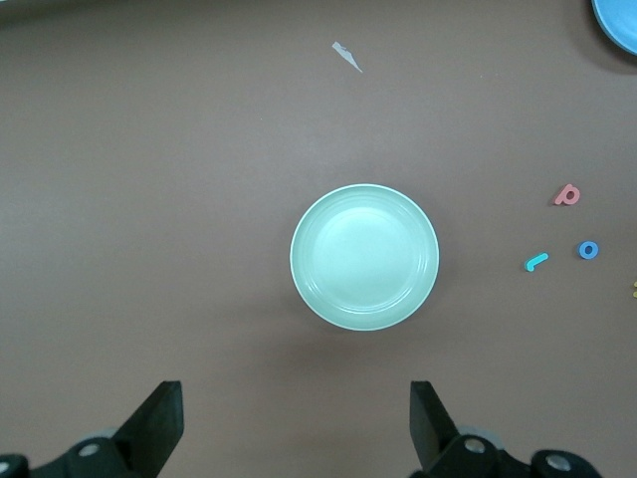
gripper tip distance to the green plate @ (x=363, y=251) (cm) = 37.8
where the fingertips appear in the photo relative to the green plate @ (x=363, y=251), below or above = below
